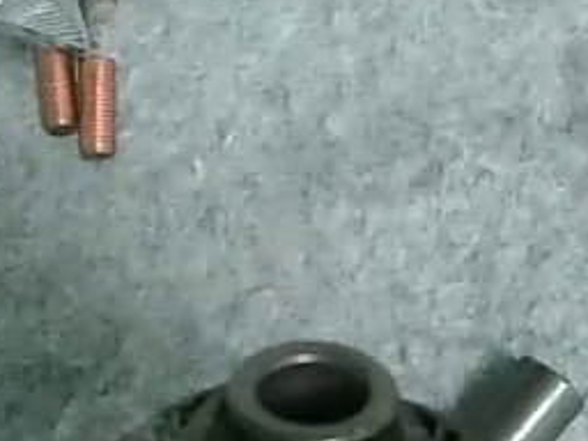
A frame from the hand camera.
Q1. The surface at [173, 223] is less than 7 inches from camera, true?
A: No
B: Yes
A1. A: No

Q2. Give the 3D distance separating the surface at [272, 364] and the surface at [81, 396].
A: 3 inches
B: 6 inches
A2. B: 6 inches

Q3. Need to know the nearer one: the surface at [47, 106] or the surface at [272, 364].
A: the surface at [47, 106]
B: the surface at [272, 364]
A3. B: the surface at [272, 364]

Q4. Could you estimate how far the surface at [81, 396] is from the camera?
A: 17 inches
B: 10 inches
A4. B: 10 inches

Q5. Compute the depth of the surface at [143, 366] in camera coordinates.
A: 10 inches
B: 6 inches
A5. A: 10 inches

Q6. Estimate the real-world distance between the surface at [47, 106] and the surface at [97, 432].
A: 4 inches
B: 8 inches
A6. A: 4 inches

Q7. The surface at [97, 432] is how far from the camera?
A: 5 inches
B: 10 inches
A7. B: 10 inches

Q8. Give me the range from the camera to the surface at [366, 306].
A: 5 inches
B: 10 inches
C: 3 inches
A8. B: 10 inches

